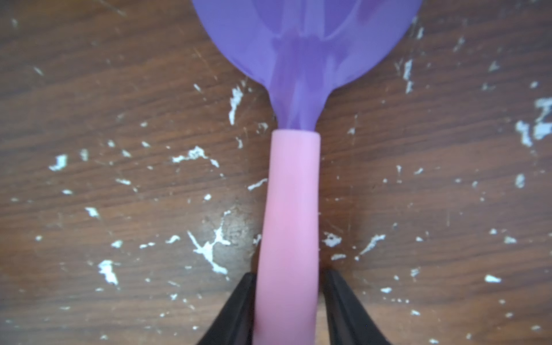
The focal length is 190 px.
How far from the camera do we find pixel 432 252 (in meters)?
0.094

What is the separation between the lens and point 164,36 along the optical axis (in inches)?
3.03

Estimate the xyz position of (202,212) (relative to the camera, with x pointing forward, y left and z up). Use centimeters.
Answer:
(9.5, 4.0, -1.8)

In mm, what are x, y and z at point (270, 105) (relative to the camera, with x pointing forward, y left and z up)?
(82, 6, 27)

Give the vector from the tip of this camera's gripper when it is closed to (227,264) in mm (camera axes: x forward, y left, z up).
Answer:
(6, 31, 6)

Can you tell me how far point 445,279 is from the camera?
9.6 cm

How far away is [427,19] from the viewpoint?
71mm

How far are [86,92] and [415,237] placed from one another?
162 mm

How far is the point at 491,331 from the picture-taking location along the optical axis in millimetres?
102

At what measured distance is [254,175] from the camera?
0.294 feet

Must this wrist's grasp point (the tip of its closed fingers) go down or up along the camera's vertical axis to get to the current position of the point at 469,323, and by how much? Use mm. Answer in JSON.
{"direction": "down", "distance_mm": 23}

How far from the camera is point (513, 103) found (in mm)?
76

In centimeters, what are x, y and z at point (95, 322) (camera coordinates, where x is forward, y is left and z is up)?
(11.8, 11.6, -8.4)

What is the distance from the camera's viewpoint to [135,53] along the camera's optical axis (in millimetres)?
79

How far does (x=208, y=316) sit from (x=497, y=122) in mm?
164

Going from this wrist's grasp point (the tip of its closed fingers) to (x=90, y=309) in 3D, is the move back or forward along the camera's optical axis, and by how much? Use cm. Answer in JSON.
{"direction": "forward", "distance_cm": 2.0}

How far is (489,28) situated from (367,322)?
0.347 feet

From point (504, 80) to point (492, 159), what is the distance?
2.9 cm

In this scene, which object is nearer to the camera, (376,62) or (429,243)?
(376,62)

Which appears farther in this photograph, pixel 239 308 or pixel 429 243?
pixel 429 243

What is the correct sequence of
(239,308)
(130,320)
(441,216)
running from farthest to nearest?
1. (130,320)
2. (441,216)
3. (239,308)

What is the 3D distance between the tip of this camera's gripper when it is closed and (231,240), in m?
0.034

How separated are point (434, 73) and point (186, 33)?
98 mm

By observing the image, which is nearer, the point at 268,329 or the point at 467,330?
the point at 268,329

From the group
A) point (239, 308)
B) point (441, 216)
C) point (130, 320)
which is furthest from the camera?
point (130, 320)

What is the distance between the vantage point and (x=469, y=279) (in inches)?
3.77

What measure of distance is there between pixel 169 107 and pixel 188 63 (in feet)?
0.064
